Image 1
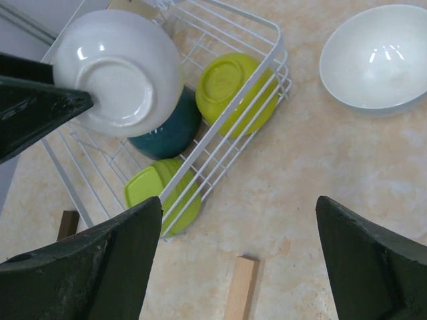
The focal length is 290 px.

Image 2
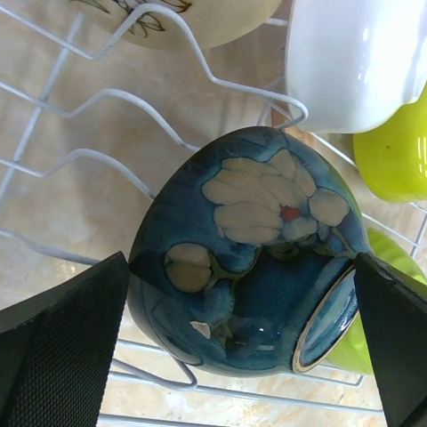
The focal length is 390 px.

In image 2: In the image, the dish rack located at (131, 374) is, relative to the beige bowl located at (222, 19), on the left.
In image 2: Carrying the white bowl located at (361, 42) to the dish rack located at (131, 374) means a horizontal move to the left in the frame.
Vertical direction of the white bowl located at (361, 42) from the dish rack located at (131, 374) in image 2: up
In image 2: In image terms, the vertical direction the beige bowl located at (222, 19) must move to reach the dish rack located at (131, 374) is down.
